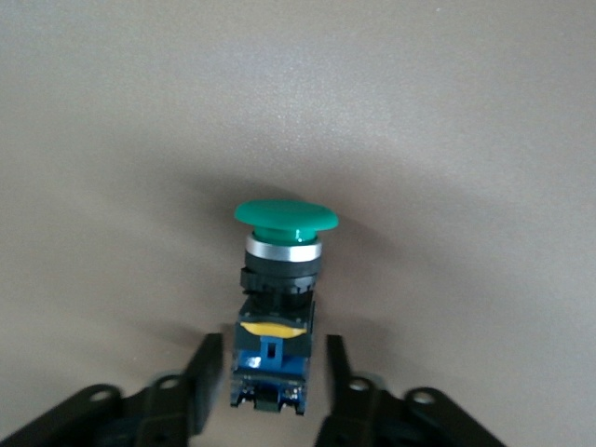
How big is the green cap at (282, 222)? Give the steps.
True size ~ 3.4 cm
Opposite edges: (242, 222), (337, 222)
Size in pixels = 337 - 242 = 95 px
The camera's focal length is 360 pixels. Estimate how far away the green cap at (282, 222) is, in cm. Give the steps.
Distance = focal length * true size / size in pixels = 360 * 3.4 / 95 = 12.9 cm
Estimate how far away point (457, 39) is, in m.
0.140
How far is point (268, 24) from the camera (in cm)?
14.3
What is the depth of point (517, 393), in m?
0.163
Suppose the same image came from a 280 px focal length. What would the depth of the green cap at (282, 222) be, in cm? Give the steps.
Distance = focal length * true size / size in pixels = 280 * 3.4 / 95 = 10.0 cm
